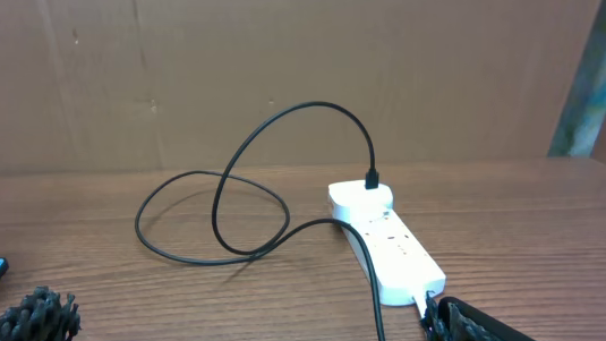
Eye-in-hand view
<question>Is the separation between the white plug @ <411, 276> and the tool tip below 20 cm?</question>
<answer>No</answer>
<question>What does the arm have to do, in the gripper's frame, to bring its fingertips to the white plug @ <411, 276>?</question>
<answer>Right: 13.8 cm, then down: 14.5 cm, then forward: 19.2 cm</answer>
